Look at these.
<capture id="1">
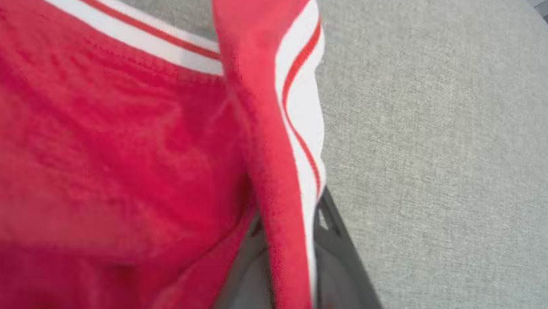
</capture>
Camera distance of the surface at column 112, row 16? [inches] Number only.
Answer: 4.6
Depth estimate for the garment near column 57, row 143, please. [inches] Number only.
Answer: 4.0
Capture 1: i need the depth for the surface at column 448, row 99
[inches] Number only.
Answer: 7.2
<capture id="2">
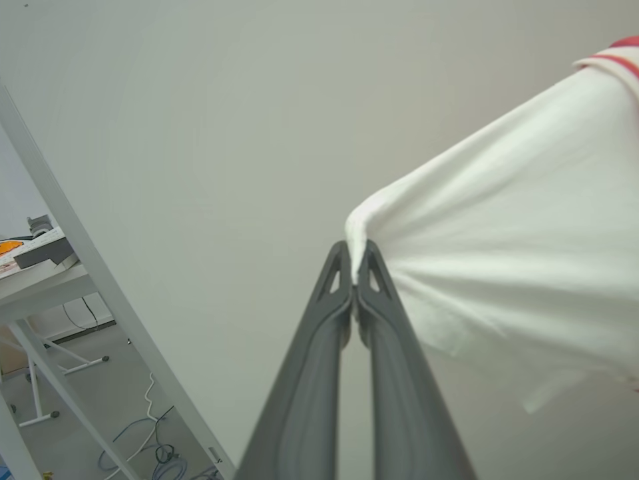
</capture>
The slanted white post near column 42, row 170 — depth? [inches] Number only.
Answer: 9.6
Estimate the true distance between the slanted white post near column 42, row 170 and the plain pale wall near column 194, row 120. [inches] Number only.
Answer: 4.7
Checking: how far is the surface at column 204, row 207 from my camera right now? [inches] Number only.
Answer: 10.7
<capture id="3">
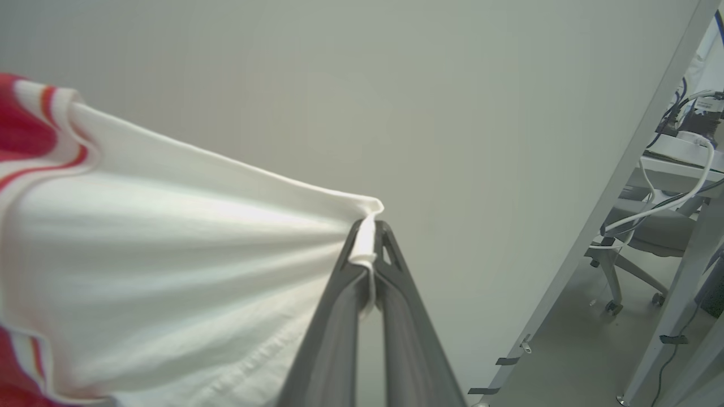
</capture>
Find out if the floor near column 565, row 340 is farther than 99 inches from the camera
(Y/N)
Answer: N.
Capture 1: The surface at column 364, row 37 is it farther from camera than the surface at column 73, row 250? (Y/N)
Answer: Y.
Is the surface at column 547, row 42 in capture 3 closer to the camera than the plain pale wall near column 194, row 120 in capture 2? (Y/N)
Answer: N.
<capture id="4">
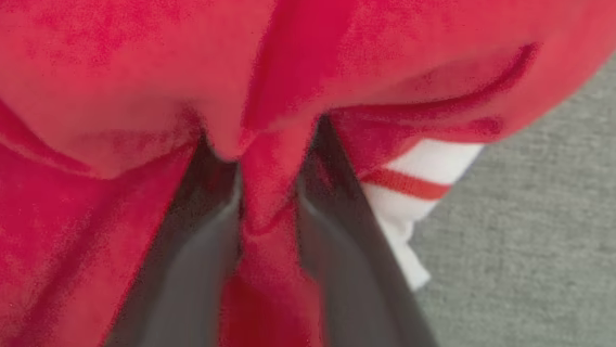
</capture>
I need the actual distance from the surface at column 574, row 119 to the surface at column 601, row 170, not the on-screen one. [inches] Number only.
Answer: 0.4
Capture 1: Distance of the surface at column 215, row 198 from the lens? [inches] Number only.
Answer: 4.5
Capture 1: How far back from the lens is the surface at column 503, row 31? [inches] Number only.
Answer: 9.0
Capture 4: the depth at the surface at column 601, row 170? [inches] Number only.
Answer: 4.4
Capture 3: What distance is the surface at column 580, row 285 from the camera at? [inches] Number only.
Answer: 56.9
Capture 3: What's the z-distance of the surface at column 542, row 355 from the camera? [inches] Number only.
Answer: 40.5
